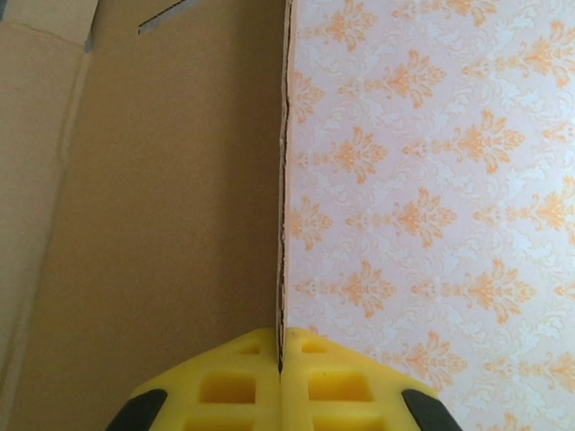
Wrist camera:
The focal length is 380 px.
Q1. whats closer to the camera the upright cardboard panel @ (162, 218) or the spot at (464, 350)
A1. upright cardboard panel @ (162, 218)

Q2. distance camera the spot at (202, 247)
(in centimetres) Digits only.
A2. 15

Q3. Is it the case that the spot at (468, 25) is closer to the camera than the spot at (229, 367)? Answer yes or no.
A3. no

